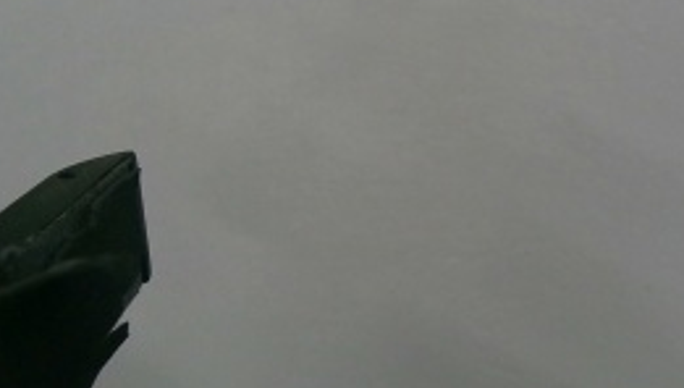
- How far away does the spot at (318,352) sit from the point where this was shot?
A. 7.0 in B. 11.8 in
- A
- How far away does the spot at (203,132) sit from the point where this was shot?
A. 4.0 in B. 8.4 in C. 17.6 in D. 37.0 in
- B
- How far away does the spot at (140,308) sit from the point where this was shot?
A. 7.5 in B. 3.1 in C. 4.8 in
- A
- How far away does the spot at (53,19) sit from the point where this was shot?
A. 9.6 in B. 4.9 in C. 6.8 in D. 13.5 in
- A
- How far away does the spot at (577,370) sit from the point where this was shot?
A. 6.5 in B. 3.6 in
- A
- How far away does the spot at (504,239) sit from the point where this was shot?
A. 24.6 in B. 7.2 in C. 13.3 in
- B
